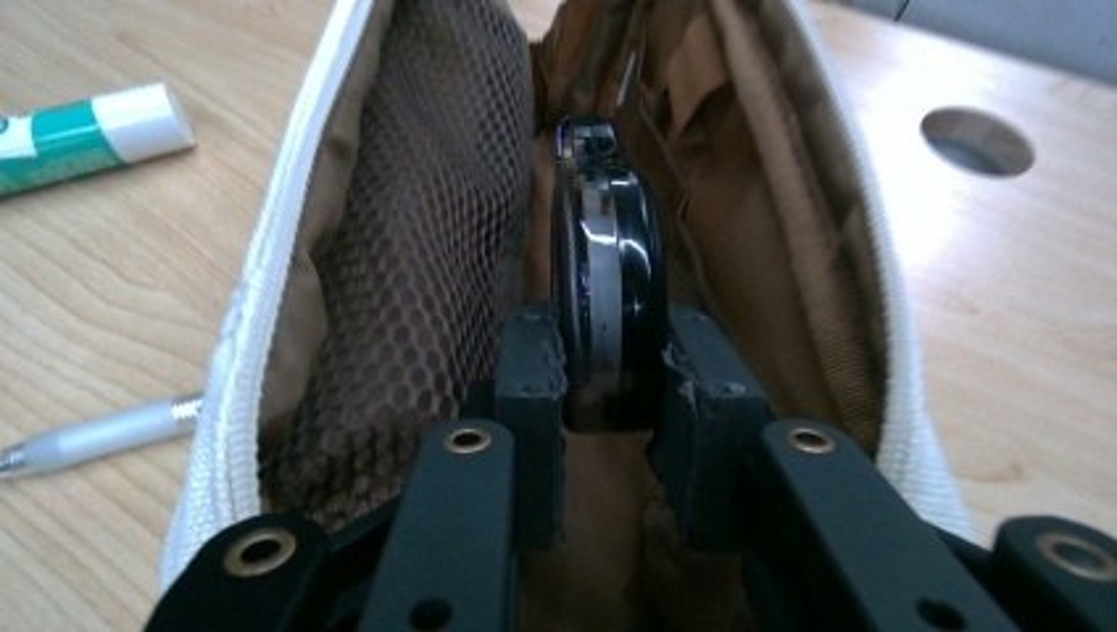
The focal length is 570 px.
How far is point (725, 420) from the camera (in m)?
0.075
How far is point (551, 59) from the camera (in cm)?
21.0
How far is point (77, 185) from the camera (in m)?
0.226
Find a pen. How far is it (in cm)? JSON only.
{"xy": [162, 420], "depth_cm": 16.3}
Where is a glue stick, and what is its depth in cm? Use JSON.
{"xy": [88, 138], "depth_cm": 21.4}
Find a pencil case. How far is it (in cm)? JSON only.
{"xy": [401, 246], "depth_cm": 11.2}
